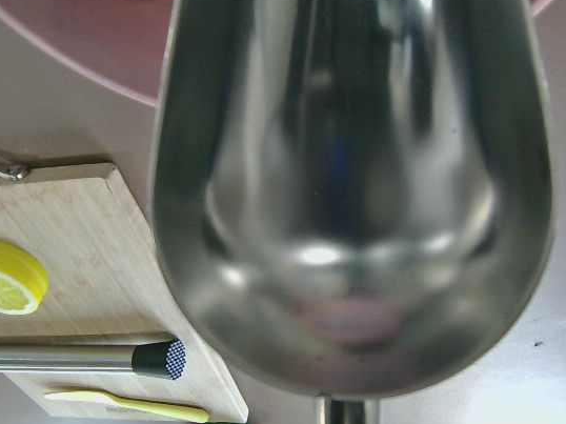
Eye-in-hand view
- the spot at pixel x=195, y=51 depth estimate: 13 cm
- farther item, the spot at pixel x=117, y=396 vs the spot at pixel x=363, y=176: the spot at pixel x=117, y=396
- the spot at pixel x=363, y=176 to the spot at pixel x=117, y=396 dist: 47 cm
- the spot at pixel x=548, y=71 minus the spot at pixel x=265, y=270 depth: 10 cm
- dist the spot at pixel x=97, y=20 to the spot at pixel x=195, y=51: 6 cm
